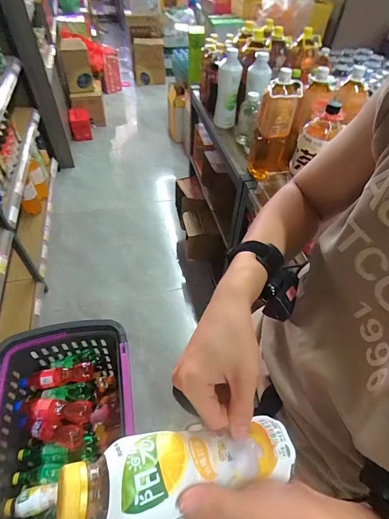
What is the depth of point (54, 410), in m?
0.942
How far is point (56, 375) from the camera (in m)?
1.020
